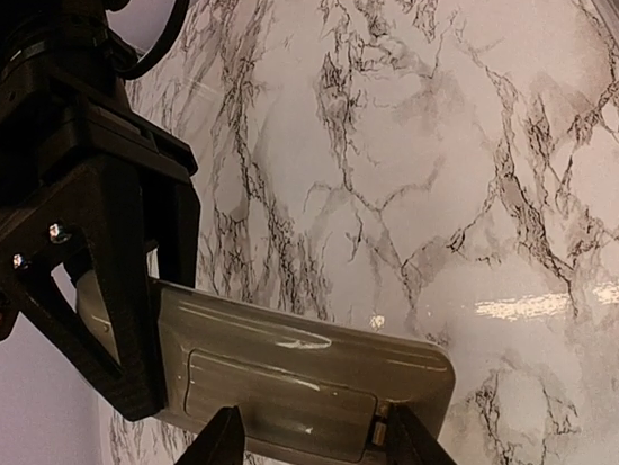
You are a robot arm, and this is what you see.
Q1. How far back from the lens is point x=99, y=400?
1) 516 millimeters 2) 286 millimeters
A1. 1

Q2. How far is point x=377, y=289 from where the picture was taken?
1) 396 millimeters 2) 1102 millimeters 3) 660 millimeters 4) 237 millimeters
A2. 4

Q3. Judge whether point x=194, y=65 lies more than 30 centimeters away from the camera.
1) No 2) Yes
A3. 2

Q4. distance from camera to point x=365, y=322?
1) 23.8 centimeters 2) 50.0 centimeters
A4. 1

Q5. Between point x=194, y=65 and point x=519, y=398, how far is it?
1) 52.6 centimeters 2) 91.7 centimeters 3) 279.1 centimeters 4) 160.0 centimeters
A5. 1

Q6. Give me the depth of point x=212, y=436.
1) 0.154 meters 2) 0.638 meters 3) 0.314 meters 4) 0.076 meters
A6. 4

